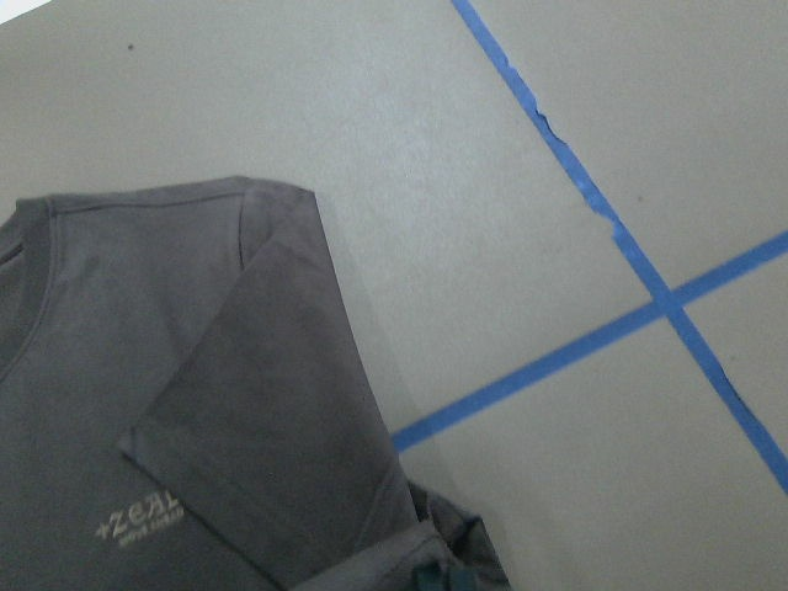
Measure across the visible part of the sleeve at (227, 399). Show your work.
Real span: about 13.0 cm
Endpoints: (126, 432), (358, 357)
Span in pixels = sqrt((358 - 126)^2 + (432 - 357)^2) = 244 px
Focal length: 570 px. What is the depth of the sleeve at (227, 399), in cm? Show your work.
Distance = focal length * real span / span in pixels = 570 * 13.0 / 244 = 30.4 cm
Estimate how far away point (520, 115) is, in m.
0.35
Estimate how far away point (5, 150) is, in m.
0.38
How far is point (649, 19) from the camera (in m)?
0.36
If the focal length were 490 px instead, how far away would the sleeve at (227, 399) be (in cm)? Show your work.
Distance = focal length * real span / span in pixels = 490 * 13.0 / 244 = 26.1 cm
